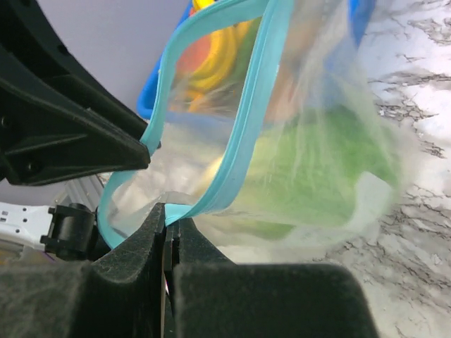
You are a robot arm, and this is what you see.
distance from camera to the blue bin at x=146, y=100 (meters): 0.521
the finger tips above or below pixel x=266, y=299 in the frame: above
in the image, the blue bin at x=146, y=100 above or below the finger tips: above
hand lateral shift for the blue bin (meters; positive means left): +0.055
